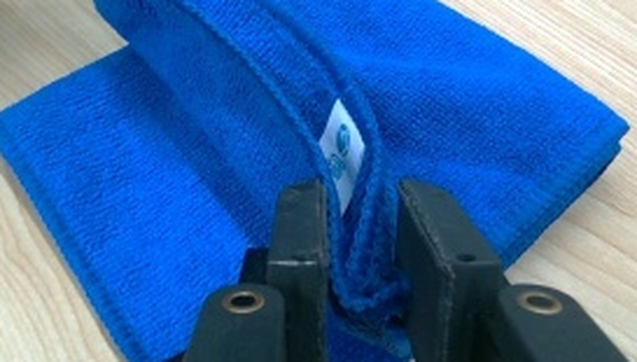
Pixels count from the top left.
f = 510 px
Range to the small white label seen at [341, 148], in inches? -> 4.8 in.
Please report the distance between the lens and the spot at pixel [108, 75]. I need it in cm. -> 17.5 cm.
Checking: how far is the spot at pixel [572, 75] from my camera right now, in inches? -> 7.7 in.
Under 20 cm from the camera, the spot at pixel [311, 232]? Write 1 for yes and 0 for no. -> 1
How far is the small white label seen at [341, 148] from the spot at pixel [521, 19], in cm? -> 13.4 cm.
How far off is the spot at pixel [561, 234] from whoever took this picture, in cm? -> 15.8 cm.
